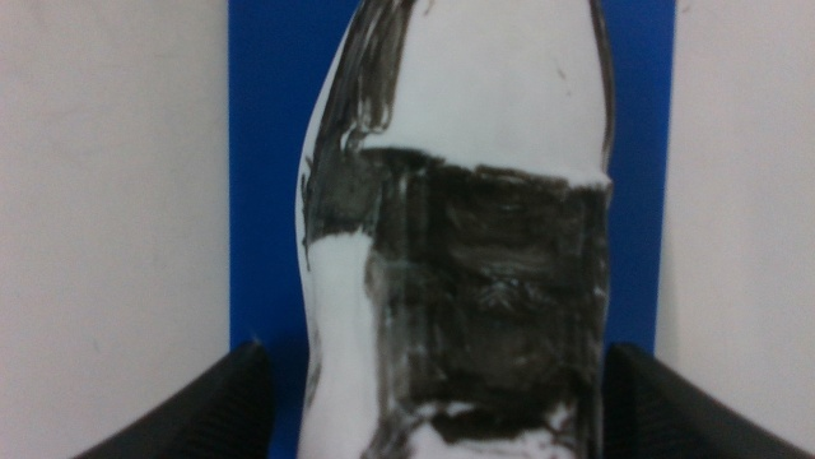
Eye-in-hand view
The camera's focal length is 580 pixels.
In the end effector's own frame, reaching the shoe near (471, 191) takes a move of 0.003 m to the right, 0.046 m up and 0.017 m back.
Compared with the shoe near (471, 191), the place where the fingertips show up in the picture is lower.
